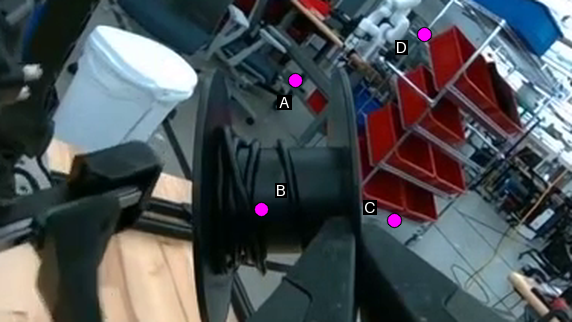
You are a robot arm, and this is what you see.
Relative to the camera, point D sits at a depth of three hundred forty-nine centimetres.
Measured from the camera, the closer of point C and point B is point B.
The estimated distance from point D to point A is one hundred fifteen centimetres.
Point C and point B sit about three hundred eighty-three centimetres from each other.
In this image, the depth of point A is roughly four hundred fourteen centimetres.
